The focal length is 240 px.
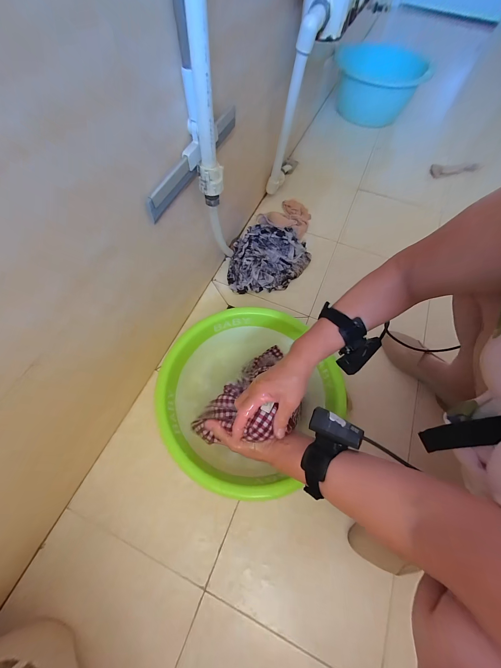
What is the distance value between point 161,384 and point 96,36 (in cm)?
45.9

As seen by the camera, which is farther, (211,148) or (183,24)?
(211,148)

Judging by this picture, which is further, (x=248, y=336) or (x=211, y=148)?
(x=248, y=336)

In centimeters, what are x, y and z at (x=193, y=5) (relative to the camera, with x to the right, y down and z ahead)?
(-6.3, -36.3, 26.4)

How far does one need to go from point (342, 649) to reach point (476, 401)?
1.511 ft

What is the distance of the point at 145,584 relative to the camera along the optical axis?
453 mm

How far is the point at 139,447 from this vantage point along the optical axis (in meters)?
0.515

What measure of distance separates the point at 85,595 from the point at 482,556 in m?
0.620

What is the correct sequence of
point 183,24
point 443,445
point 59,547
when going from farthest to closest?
point 59,547
point 443,445
point 183,24

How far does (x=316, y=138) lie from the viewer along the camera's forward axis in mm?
1068

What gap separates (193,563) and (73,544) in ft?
0.794

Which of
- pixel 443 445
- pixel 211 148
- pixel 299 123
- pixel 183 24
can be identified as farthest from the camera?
pixel 299 123

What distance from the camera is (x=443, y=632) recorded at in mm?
185

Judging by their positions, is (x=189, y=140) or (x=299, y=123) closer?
(x=189, y=140)

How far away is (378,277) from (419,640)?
0.378 m

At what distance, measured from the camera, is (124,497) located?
0.469 meters

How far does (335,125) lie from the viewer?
1.054 meters

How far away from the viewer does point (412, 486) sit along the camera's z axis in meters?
0.254

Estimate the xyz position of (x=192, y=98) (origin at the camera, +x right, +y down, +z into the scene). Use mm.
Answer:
(-85, -345, 350)

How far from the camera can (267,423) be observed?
0.352m

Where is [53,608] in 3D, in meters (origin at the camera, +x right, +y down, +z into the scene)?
(-0.338, 0.472, 0.410)

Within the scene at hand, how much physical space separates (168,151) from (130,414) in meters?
0.520

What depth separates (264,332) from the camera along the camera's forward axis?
0.585 meters
